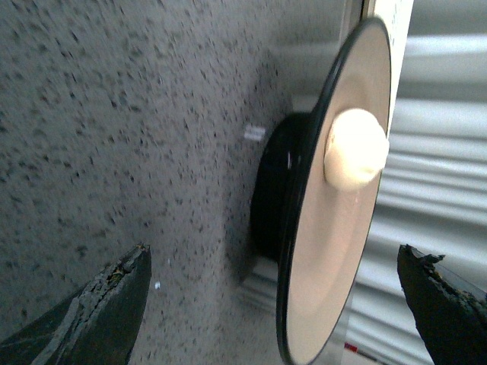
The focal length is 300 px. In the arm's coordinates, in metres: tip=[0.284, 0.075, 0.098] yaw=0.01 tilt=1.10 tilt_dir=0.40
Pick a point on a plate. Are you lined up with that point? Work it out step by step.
Plate: pixel (319, 252)
Where the gripper would land if lowered straight down: (158, 229)
Gap right in the image ≈ 0.152 m
Gap up in the image ≈ -0.058 m
Image right, in the arm's axes = (cos(yaw), sin(yaw)) = (cos(0.01), sin(0.01)) = (1.000, 0.010)
Image up, in the arm's axes = (-sin(yaw), cos(yaw)) = (-0.010, 1.000)
Move = gap right * image right + gap up * image up = 0.152 * (1.000, 0.010) + (-0.058) * (-0.010, 1.000) = (0.153, -0.056) m
Target = tip + move = (0.284, 0.075) + (0.153, -0.056) = (0.437, 0.019) m
Length of the move = sqrt(0.153^2 + (-0.056)^2) = 0.163 m
Lined up (within 0.02 m)? 0.163 >= 0.02, so no
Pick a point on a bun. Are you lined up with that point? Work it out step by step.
Bun: pixel (355, 148)
Where the gripper would land if lowered straight down: (158, 229)
Gap right in the image ≈ 0.119 m
Gap up in the image ≈ 0.031 m
Image right, in the arm's axes = (cos(yaw), sin(yaw)) = (cos(0.01), sin(0.01)) = (1.000, 0.010)
Image up, in the arm's axes = (-sin(yaw), cos(yaw)) = (-0.010, 1.000)
Move = gap right * image right + gap up * image up = 0.119 * (1.000, 0.010) + 0.031 * (-0.010, 1.000) = (0.119, 0.032) m
Target = tip + move = (0.284, 0.075) + (0.119, 0.032) = (0.403, 0.107) m
Length of the move = sqrt(0.119^2 + 0.032^2) = 0.123 m
Lined up (within 0.02 m)? 0.123 >= 0.02, so no
